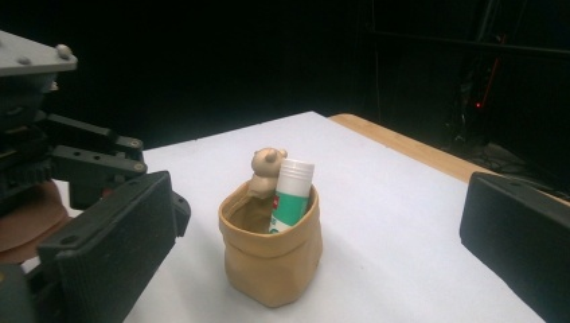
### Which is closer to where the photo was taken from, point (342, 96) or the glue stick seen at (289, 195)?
The glue stick seen at (289, 195).

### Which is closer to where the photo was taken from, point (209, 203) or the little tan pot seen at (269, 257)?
The little tan pot seen at (269, 257).

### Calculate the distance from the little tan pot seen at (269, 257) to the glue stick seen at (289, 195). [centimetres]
4.6 centimetres.

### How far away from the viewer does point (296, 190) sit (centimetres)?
21.3 centimetres.

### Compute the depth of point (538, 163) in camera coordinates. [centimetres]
151.3 centimetres.

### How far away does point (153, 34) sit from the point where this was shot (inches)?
32.5 inches.

